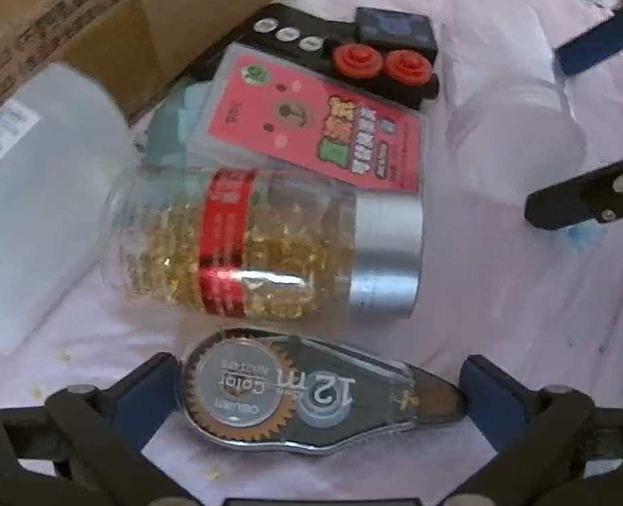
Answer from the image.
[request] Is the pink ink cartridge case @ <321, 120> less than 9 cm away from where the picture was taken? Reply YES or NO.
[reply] NO
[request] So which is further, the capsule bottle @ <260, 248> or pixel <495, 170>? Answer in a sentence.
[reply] Of the capsule bottle @ <260, 248> and pixel <495, 170>, the one farther from the camera is pixel <495, 170>.
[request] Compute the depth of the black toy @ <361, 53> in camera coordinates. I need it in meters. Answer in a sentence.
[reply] The z-distance from the camera to the black toy @ <361, 53> is 0.188 m.
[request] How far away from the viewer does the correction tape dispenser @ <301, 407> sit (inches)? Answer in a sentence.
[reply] The distance between the lens and the correction tape dispenser @ <301, 407> is 5.4 in.
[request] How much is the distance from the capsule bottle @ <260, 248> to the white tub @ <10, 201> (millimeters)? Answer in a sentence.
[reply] The capsule bottle @ <260, 248> and the white tub @ <10, 201> sit about 74 mm from each other.
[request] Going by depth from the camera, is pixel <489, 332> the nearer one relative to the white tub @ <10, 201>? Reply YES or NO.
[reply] NO
